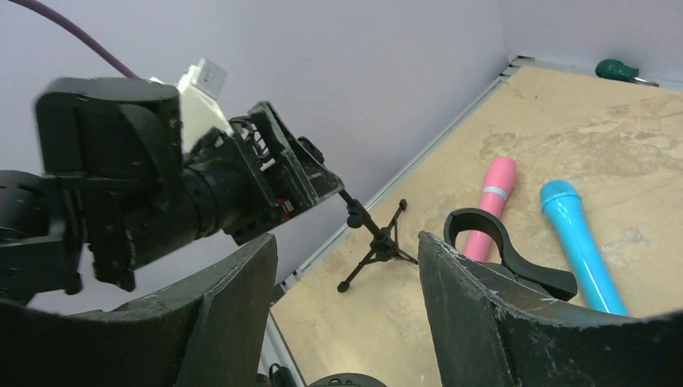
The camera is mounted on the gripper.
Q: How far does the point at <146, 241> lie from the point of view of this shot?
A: From where the picture was taken, the point at <146, 241> is about 21.8 centimeters away.
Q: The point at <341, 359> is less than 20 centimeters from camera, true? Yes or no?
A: No
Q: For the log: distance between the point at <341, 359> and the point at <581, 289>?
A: From the point at <341, 359> to the point at <581, 289> it is 33.3 centimeters.
